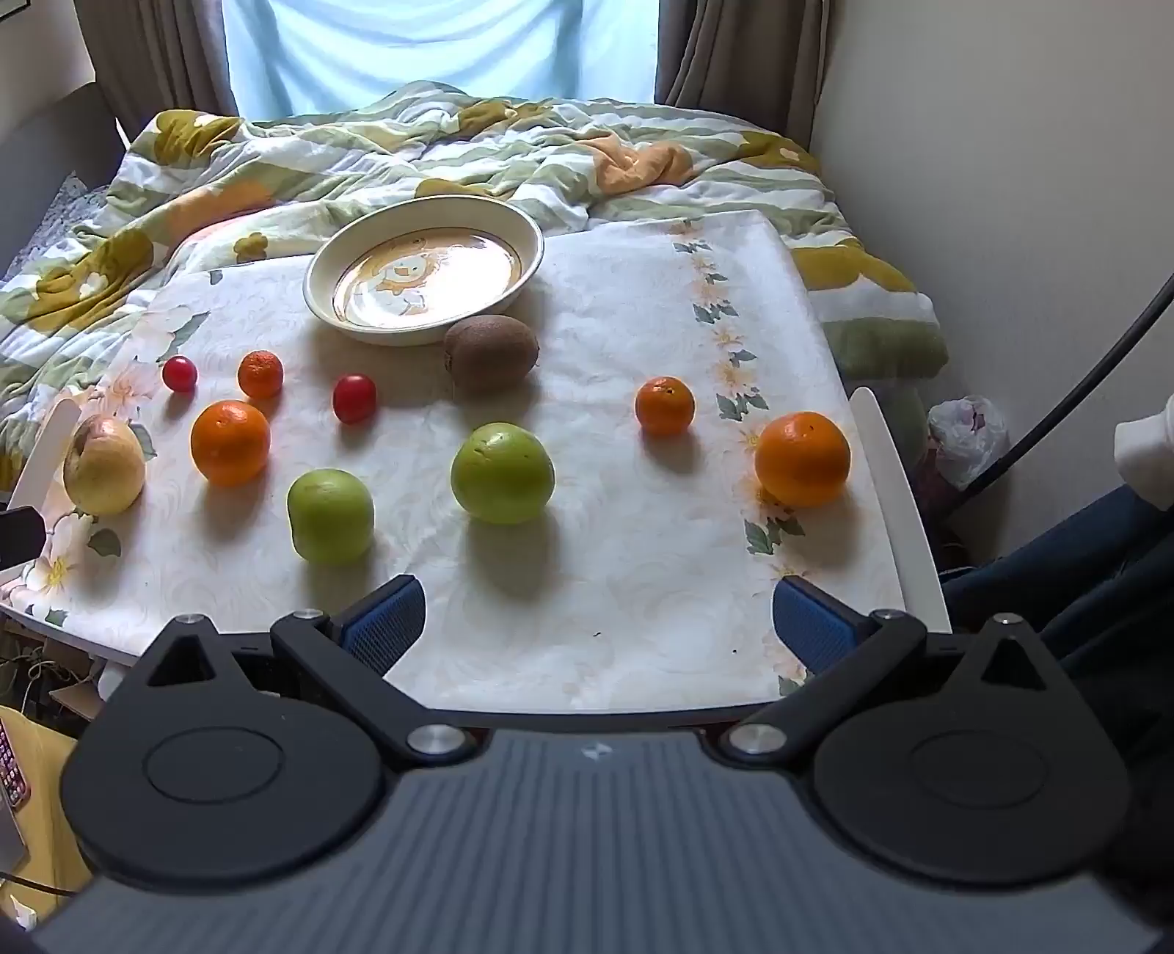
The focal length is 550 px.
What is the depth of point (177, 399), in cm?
33.7
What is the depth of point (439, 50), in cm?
116.9
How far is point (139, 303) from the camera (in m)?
0.702
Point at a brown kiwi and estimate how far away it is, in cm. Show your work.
Location: (491, 352)
Edge pixels: (444, 362), (537, 342)
Apparent size = √((537 - 444)² + (362 - 342)²) = 95 px
Physical size ≈ 6.0 cm
Depth = focal length · physical size / apparent size = 550 · 6.0 / 95 = 34.7 cm
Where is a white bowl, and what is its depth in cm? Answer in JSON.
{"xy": [475, 213], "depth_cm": 44.7}
